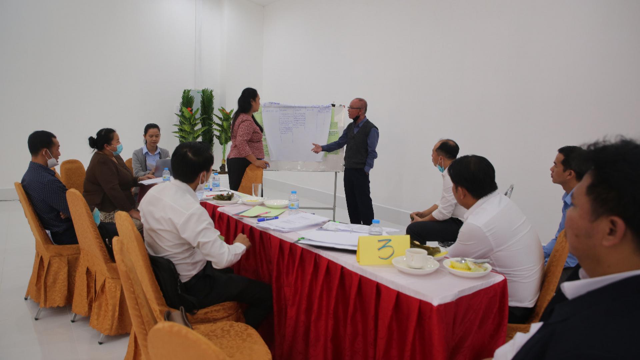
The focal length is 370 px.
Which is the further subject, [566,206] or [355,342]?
[566,206]

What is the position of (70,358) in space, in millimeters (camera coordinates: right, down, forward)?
(-1407, 1008, 2092)

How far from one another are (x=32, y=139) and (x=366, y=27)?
176 inches

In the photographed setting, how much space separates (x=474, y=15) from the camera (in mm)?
4238

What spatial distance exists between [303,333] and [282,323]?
0.19m

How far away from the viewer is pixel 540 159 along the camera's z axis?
3766 millimetres

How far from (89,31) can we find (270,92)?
10.8 feet

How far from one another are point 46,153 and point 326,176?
4.40 metres

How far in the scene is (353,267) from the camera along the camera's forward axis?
5.22 ft

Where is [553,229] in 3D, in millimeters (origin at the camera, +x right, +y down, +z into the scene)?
(2317, 494, 3676)

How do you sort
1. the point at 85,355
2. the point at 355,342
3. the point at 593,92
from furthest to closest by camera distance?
the point at 593,92 > the point at 85,355 > the point at 355,342

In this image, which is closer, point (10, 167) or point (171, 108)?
point (10, 167)

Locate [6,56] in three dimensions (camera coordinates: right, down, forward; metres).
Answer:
(-4.70, -1.85, 5.54)

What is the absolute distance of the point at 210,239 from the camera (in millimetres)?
1643

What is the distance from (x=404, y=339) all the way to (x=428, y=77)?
3.97 meters

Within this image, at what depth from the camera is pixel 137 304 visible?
52.4 inches

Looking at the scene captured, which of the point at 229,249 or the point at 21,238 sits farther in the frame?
the point at 21,238

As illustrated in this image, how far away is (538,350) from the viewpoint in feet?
2.24

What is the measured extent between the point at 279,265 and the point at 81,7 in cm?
643

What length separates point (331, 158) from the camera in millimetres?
4996

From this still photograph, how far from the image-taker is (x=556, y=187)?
11.9 ft

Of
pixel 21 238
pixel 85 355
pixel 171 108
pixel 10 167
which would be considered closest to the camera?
pixel 85 355

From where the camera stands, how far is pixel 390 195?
17.8 feet
